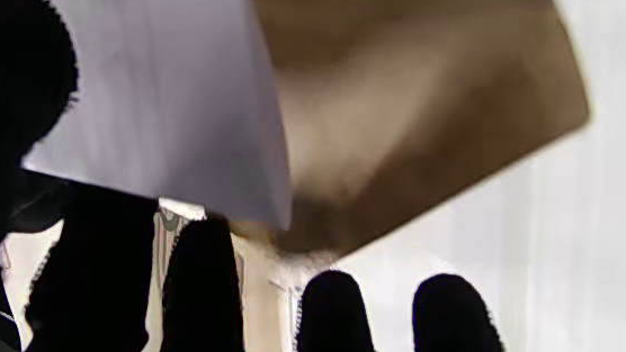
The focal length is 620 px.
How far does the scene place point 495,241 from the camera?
519 millimetres

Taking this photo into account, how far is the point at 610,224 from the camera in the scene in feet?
1.534

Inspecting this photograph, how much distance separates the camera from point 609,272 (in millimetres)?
479

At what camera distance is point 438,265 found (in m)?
0.558

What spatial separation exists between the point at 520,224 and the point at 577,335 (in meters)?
0.090

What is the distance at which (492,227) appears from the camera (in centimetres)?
51.7

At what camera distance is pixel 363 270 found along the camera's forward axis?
0.603 meters

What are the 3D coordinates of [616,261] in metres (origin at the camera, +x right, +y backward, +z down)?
(0.205, -0.475, 0.056)

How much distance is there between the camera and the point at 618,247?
1.543ft

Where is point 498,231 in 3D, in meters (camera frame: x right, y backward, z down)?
(0.139, -0.515, 0.040)

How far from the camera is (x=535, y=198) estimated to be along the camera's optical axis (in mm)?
490

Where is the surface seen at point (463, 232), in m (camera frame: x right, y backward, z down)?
(0.118, -0.533, 0.043)

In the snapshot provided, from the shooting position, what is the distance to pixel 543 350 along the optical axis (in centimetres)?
52.8
